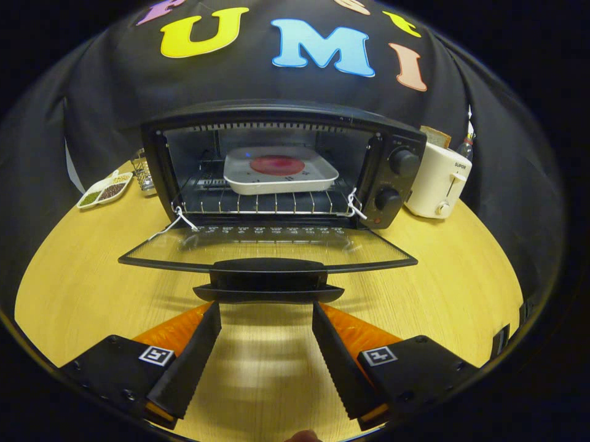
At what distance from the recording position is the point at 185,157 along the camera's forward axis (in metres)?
0.235

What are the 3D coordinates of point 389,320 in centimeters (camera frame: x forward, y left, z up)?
(18.7, -11.4, -12.8)

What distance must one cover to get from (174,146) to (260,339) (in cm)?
26.2

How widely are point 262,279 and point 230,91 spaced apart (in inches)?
25.69

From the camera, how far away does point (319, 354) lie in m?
0.156

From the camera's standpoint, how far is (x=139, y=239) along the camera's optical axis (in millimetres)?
246

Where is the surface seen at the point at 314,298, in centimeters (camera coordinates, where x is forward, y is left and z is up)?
(14.2, -1.6, -6.7)

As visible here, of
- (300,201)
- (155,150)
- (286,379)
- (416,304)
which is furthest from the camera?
(300,201)

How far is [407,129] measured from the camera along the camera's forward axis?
0.186 metres

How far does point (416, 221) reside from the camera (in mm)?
342

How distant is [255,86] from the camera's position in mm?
494

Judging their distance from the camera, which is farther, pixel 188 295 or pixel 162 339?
pixel 188 295

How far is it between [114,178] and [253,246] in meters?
0.471

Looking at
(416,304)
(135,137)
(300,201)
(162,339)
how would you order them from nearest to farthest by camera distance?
(162,339) → (416,304) → (300,201) → (135,137)

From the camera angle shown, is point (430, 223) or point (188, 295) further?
point (430, 223)

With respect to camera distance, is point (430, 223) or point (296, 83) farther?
point (296, 83)

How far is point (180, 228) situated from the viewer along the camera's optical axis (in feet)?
0.837

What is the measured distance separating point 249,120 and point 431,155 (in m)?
0.317

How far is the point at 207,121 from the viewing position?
16.2cm

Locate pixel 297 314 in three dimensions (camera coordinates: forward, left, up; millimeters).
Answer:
(190, -5, -111)

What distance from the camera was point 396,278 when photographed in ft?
0.769

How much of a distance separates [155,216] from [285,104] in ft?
0.944

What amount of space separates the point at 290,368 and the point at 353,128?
282 millimetres
